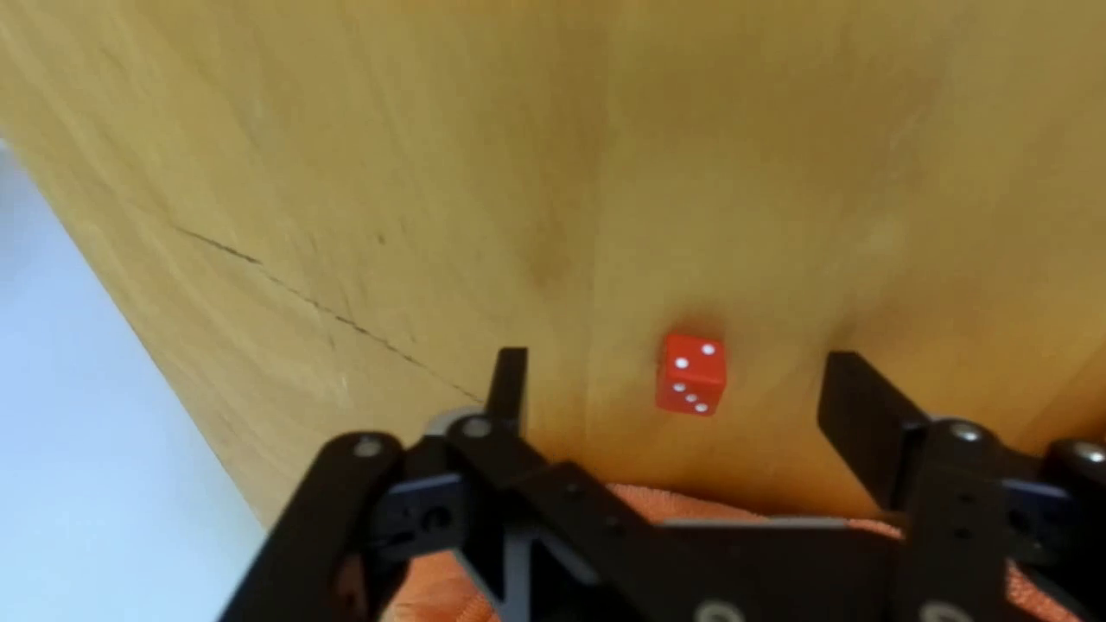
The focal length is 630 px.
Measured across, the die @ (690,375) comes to 1.7 centimetres.
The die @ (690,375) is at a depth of 16.6 centimetres.
